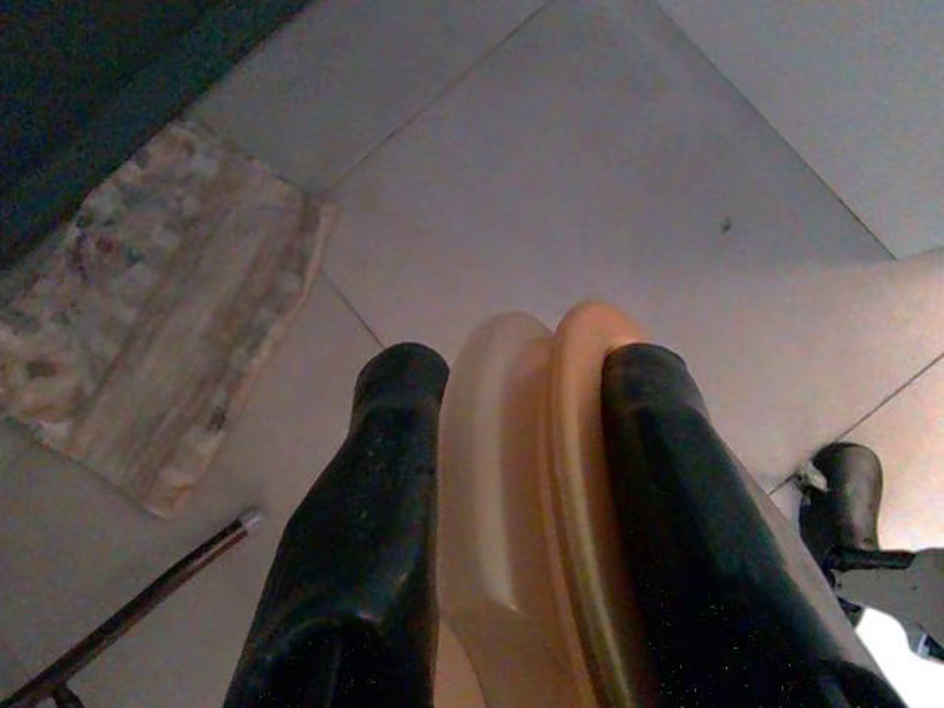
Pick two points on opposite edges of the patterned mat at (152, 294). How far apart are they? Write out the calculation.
Actual size ≈ 35.8 cm
Opposite edges: (56, 449), (241, 154)
Size in pixels = sqrt((241 - 56)^2 + (449 - 154)^2) = 348 px
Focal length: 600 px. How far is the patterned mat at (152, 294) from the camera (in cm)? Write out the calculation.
Distance from the camera = focal length * actual size / size in pixels = 600 * 35.8 / 348 = 61.7 cm
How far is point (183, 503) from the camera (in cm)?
61.0
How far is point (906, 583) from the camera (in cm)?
43.1
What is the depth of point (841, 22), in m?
0.38
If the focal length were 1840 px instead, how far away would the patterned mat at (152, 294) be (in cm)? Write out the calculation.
Distance from the camera = focal length * actual size / size in pixels = 1840 * 35.8 / 348 = 189.3 cm
